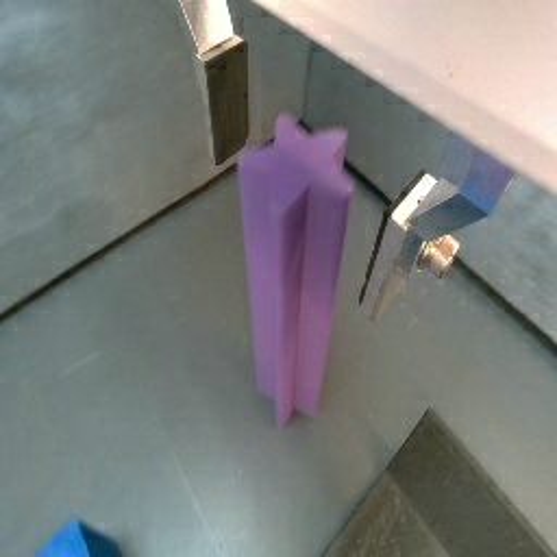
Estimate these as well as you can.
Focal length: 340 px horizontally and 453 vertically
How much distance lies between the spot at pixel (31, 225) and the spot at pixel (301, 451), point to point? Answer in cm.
25.1 centimeters.

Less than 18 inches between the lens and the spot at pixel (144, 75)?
Yes.

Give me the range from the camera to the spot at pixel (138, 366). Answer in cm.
25.4 centimeters.

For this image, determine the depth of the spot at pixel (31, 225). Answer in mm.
275 millimeters.

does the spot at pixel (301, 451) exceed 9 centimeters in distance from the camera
Yes.

